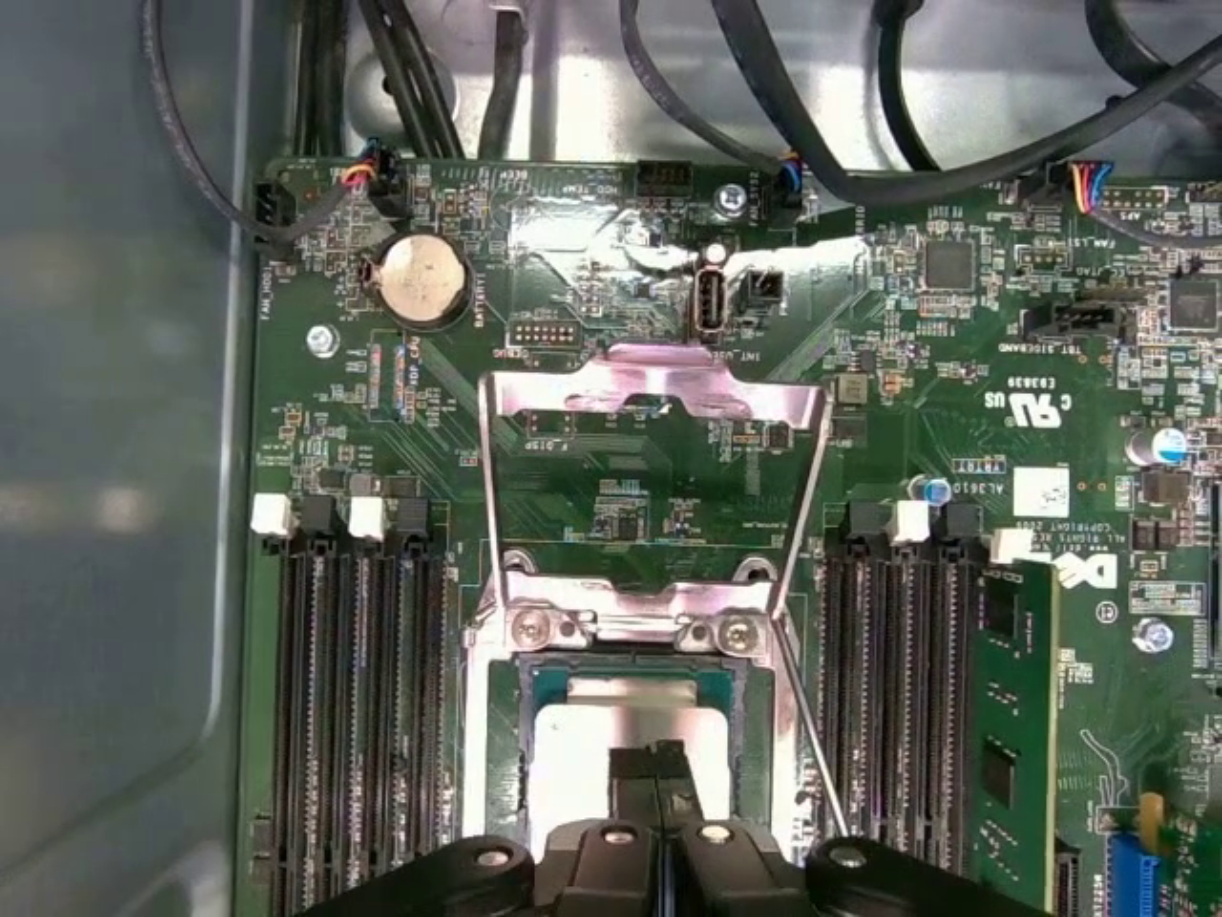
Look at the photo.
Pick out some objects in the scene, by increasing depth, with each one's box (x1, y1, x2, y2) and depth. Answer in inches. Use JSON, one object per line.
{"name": "black cable", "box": [710, 0, 1222, 206], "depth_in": 4.8}
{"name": "black cable", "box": [619, 0, 777, 172], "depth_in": 5.0}
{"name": "green motherboard", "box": [237, 160, 1222, 917], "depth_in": 6.2}
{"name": "blue connector", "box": [1109, 833, 1161, 917], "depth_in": 6.6}
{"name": "metal CPU socket bracket", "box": [462, 344, 831, 837], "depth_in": 6.6}
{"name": "black RAM slot", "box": [926, 546, 980, 873], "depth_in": 6.7}
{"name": "black RAM slot", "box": [884, 548, 930, 858], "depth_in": 6.7}
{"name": "black RAM slot", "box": [813, 558, 850, 837], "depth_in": 6.8}
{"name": "black RAM slot", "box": [271, 546, 311, 917], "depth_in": 6.8}
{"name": "black RAM slot", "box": [363, 556, 403, 877], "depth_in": 6.8}
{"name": "black RAM slot", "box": [399, 556, 445, 856], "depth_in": 6.8}
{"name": "black cable", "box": [1088, 210, 1222, 250], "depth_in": 6.8}
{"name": "black cable", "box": [874, 0, 939, 172], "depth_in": 7.2}
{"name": "black cable", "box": [380, 0, 464, 159], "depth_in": 7.4}
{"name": "black cable", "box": [359, 0, 439, 157], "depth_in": 7.4}
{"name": "black cable", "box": [292, 0, 321, 157], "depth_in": 7.5}
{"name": "black cable", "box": [477, 11, 527, 159], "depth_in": 7.5}
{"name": "black cable", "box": [315, 0, 348, 157], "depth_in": 7.6}

